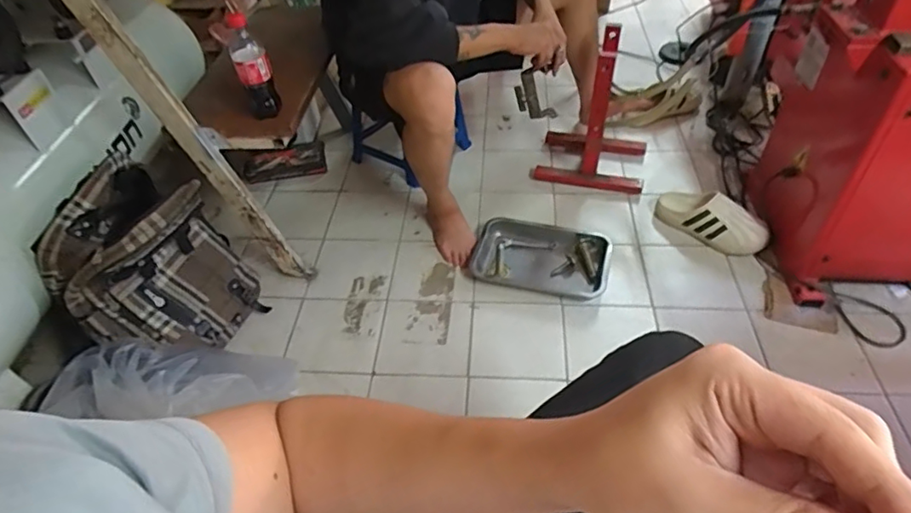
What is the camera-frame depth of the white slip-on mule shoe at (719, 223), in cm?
137.8
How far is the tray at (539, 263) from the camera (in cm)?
136.9
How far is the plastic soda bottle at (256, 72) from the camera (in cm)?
105.8
